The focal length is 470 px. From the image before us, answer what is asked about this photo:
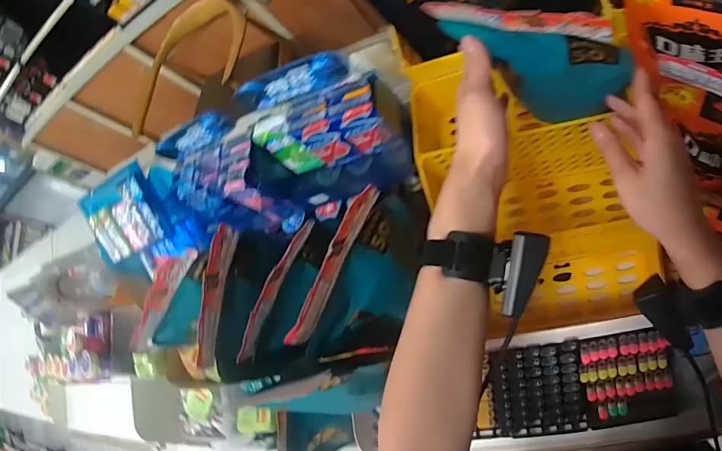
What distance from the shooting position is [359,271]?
446 mm

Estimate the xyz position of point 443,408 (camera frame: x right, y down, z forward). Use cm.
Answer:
(5.9, 13.7, 32.9)

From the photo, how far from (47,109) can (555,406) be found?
2.790 metres

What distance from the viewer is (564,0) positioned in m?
0.484

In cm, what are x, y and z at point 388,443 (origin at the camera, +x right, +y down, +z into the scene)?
(1.6, 16.5, 33.1)

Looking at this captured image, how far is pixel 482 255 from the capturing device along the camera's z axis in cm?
35.7

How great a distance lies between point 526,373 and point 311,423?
1.069 ft

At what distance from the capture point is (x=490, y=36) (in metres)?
0.372

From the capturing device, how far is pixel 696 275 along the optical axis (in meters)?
0.283

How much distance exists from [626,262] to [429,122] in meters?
0.342

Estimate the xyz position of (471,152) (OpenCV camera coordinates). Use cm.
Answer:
(8.4, -5.7, 35.3)

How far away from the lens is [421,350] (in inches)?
13.53

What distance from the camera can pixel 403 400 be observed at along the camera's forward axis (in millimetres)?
337

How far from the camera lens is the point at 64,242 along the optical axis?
1.577 metres

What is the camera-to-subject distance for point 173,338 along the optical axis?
589mm
